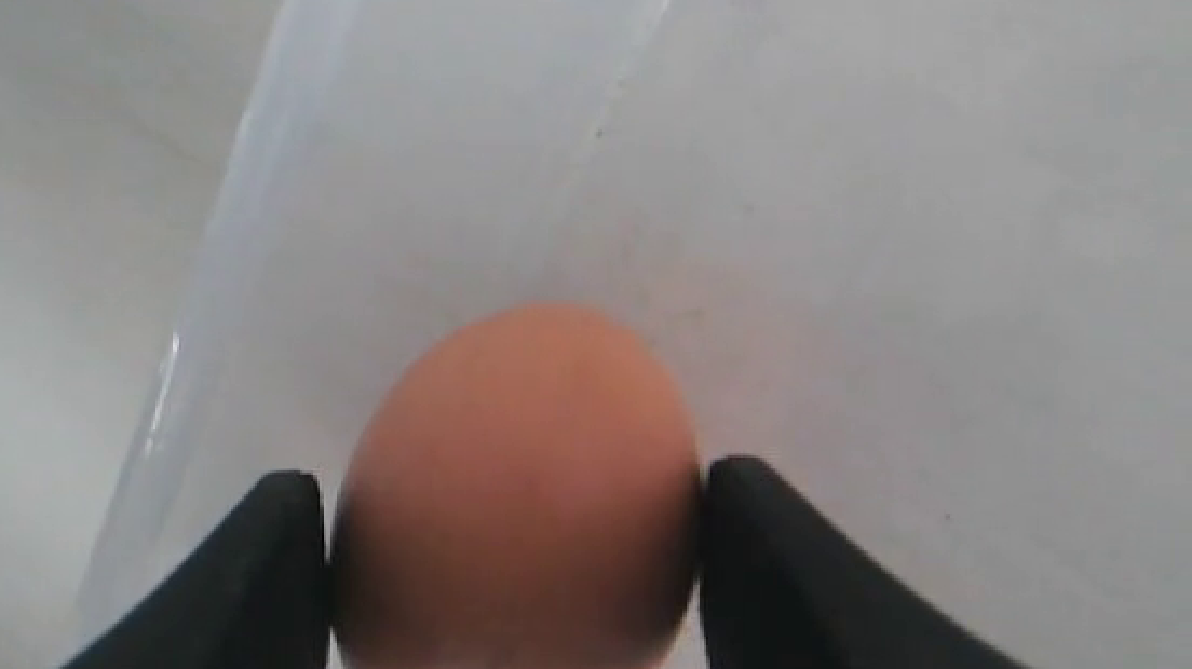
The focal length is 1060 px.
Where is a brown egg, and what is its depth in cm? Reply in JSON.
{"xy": [517, 527], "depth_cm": 10.5}
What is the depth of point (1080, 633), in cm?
12.4
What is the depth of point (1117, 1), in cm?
11.3
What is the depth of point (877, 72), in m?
0.127
